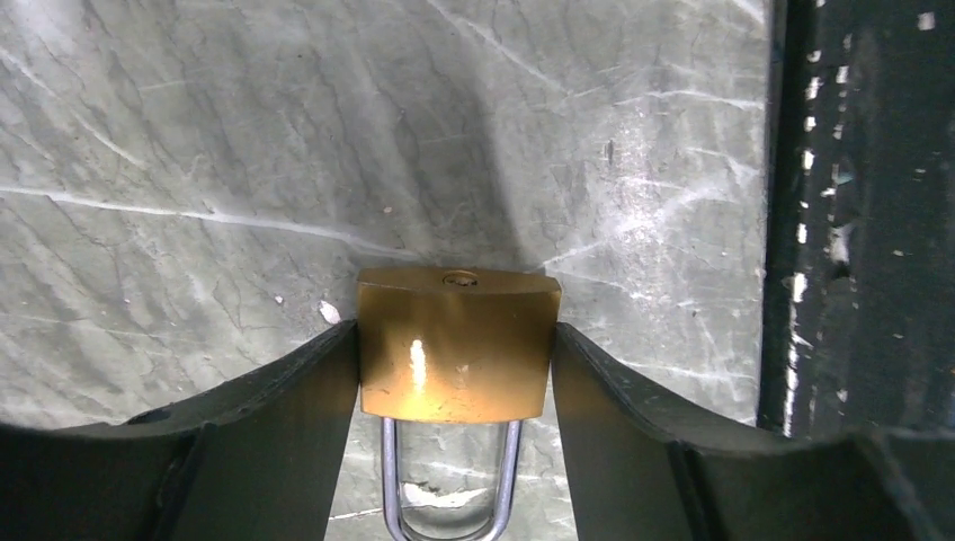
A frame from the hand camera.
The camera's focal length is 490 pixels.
The distance separating the small brass padlock at column 456, row 345 from the fingertips is 17 mm.
The gripper's remaining advance to be level with the keyhole at column 458, row 276 is 7 mm.
The depth of the silver shackle at column 451, row 496 is 183 mm.
The lateral shift required before the jaws line up with the silver shackle at column 451, row 496 is 3 mm left.
To line the gripper up with the keyhole at column 458, row 276, it needs to move 1 mm right.
